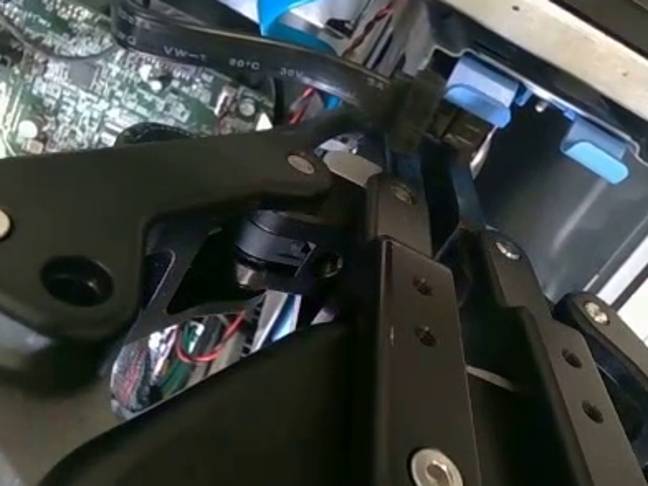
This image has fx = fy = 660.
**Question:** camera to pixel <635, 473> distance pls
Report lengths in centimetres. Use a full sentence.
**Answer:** Pixel <635, 473> lies at roughly 7.9 centimetres from the camera.

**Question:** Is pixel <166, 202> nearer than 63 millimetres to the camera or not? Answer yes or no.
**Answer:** No

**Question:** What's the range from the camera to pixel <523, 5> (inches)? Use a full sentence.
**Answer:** From the lens, pixel <523, 5> is about 4.9 inches away.

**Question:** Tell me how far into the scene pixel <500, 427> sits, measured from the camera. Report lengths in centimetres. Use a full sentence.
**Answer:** The estimated depth of pixel <500, 427> from the camera is 8.8 centimetres.

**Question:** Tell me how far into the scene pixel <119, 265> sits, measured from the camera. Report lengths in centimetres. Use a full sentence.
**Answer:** From where the picture was taken, pixel <119, 265> is about 7.7 centimetres away.

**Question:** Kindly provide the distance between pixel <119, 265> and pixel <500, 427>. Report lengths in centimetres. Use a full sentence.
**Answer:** In the real scene, pixel <119, 265> and pixel <500, 427> are separated by 5.3 centimetres, point to point.

